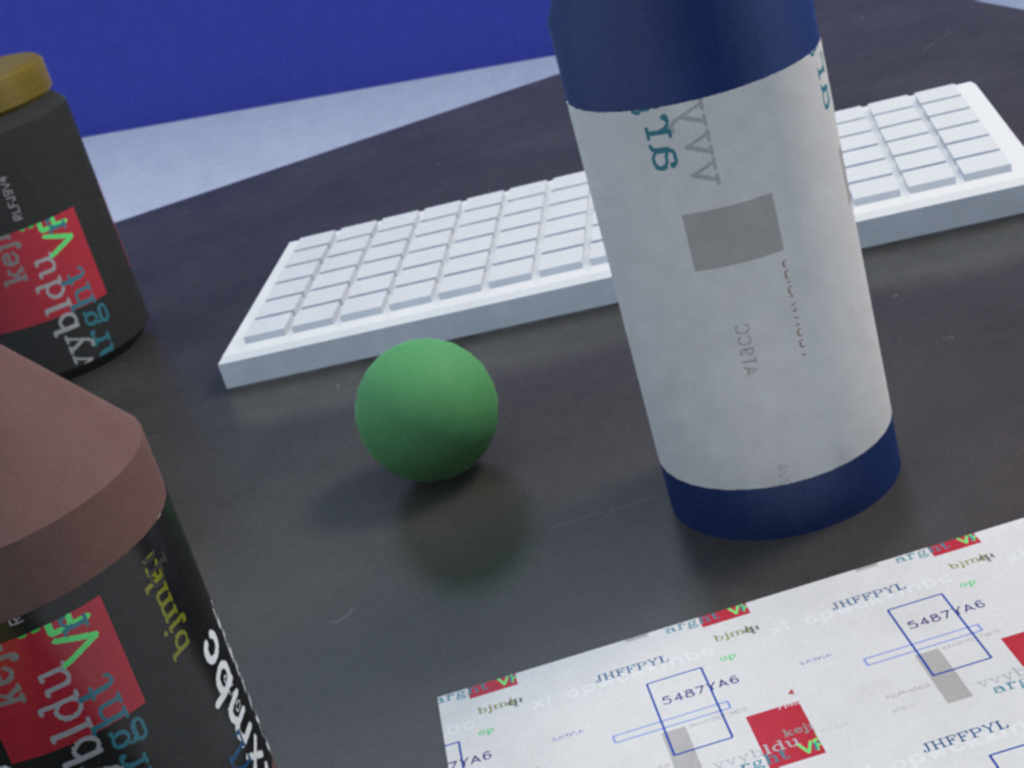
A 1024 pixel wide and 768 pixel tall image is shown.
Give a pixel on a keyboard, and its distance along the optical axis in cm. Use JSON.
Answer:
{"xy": [559, 249], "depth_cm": 59.7}

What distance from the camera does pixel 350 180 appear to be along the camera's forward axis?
0.837 meters

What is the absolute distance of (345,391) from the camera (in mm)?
571

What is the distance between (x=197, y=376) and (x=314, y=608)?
214mm

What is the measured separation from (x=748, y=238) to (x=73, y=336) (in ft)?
1.201

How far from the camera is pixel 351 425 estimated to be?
1.776ft

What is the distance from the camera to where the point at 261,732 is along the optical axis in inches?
13.53

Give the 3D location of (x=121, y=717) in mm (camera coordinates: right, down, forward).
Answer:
(-74, 63, 303)

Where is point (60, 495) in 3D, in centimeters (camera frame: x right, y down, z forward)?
(-8.2, 2.0, 29.1)

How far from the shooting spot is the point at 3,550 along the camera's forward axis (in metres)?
0.284

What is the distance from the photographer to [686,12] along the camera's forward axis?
0.350 metres

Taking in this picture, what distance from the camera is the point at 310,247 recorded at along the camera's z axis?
0.685m

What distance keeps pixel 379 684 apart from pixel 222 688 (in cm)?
7.2

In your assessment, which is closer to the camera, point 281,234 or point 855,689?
point 855,689

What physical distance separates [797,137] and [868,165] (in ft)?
0.763

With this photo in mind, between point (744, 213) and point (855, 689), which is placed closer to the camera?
point (855, 689)

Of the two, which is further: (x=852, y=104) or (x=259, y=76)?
(x=259, y=76)

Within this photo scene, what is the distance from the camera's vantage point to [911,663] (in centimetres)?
34.2
